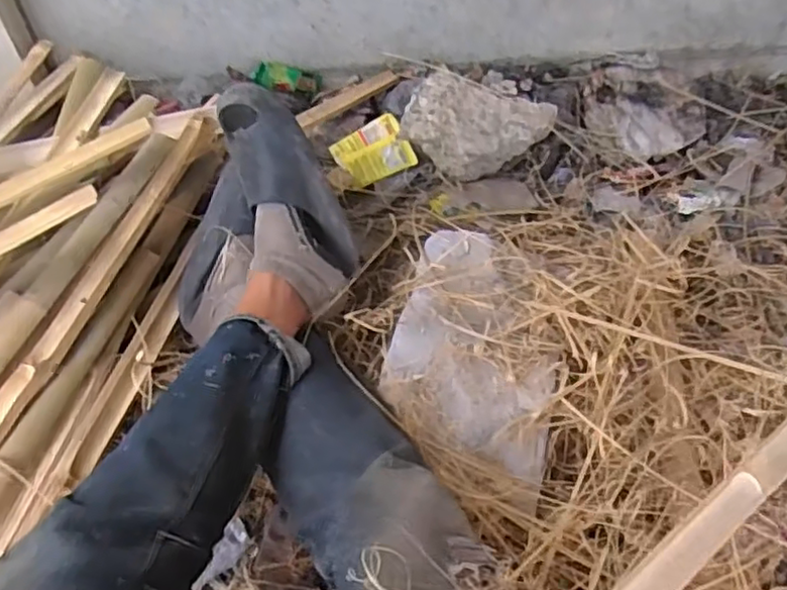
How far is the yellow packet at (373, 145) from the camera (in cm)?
111.6
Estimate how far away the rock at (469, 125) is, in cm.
109.5
